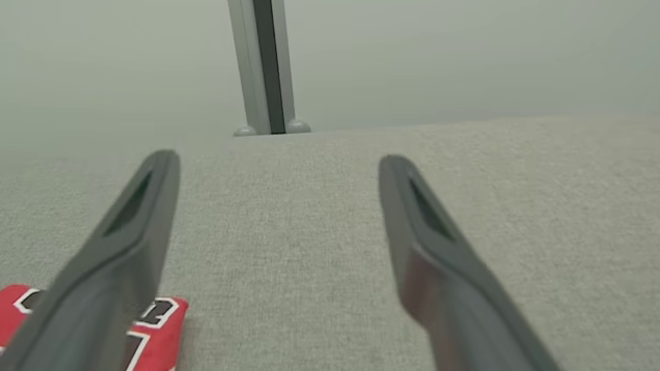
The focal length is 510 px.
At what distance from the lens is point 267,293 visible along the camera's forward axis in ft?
0.92

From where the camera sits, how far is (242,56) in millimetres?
746

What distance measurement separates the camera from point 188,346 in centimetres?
25.4

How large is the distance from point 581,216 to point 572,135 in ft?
0.44

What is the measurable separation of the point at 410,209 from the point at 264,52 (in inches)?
27.99

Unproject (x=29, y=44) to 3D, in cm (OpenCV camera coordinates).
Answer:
(-46.0, -21.6, 72.4)

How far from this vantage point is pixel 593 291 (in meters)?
0.28

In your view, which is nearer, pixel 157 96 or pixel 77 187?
pixel 77 187

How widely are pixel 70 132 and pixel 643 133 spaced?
778 mm

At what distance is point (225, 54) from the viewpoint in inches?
29.14

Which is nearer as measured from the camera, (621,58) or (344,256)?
(344,256)

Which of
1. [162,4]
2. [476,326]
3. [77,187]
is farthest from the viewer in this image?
[162,4]

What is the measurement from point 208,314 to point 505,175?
9.21 inches

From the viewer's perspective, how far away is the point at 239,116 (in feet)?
2.60

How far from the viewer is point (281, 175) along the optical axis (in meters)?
0.40

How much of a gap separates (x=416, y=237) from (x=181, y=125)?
0.76 m

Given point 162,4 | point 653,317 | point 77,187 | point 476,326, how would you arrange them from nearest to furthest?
1. point 476,326
2. point 653,317
3. point 77,187
4. point 162,4

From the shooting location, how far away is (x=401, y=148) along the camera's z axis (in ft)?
1.42

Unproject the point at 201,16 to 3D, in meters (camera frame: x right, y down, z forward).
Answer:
(-0.187, -0.248, 0.710)

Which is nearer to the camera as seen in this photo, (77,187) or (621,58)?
(77,187)

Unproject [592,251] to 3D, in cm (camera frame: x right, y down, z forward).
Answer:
(14.7, 3.6, 30.2)

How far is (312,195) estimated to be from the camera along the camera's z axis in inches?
14.47

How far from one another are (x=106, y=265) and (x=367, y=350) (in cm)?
19.0
